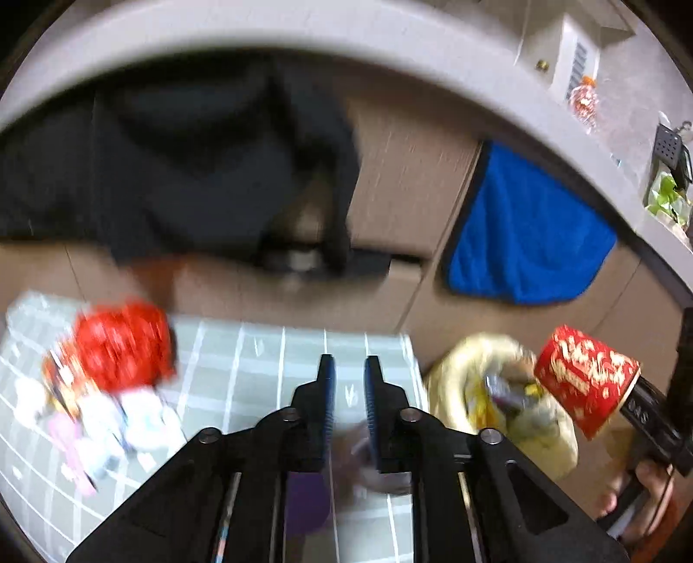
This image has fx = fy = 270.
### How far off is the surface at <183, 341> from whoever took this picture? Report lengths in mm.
253 millimeters.

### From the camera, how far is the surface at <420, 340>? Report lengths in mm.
354 millimeters.

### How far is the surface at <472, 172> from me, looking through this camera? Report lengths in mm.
205 millimeters.

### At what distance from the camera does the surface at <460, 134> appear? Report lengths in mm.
183 millimeters.

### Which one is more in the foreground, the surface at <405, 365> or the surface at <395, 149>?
The surface at <395, 149>.

